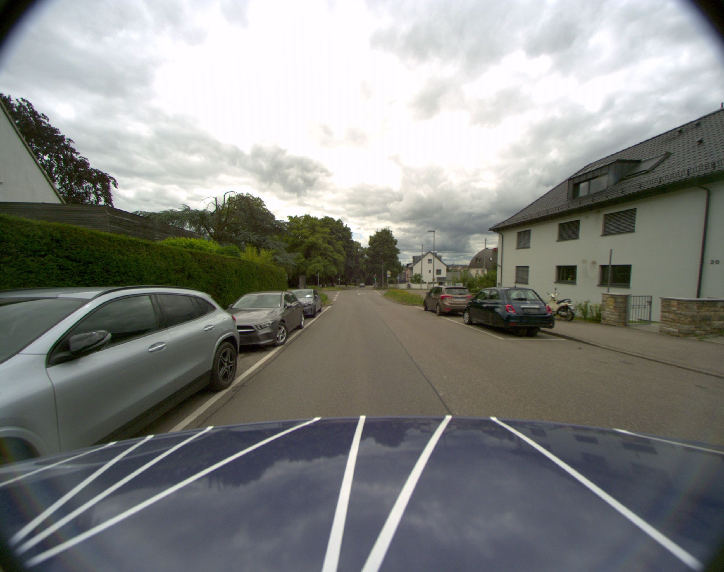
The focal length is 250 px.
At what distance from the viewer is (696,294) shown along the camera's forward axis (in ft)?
33.8

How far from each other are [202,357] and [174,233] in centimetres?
1518

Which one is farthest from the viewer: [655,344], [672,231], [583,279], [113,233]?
[583,279]

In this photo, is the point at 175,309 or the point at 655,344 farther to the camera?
the point at 655,344

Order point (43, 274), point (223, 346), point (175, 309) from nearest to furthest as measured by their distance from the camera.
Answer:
1. point (175, 309)
2. point (223, 346)
3. point (43, 274)

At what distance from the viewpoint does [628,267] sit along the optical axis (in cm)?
1286

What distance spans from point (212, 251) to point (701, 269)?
21069mm

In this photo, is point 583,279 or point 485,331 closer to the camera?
point 485,331

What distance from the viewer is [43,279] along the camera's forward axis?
14.3 ft

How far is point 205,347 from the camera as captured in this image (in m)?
3.47

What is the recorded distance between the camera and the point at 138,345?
2814mm

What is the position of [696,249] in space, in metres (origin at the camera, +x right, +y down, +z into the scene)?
(13.51, -1.58, 10.30)

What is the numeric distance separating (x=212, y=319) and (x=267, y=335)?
2.16 m

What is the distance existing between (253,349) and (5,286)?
12.6 feet

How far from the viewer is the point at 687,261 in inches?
417

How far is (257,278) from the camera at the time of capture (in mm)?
13511

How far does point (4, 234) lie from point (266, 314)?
14.6 ft

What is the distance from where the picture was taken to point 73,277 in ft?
15.8

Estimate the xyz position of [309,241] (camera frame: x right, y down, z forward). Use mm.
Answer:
(-10641, -9464, 50674)

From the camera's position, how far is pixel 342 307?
60.9 feet

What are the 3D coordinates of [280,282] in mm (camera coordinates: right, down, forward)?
(-5732, -429, 17496)

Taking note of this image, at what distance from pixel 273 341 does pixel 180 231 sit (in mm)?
13976

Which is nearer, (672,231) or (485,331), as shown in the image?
(485,331)
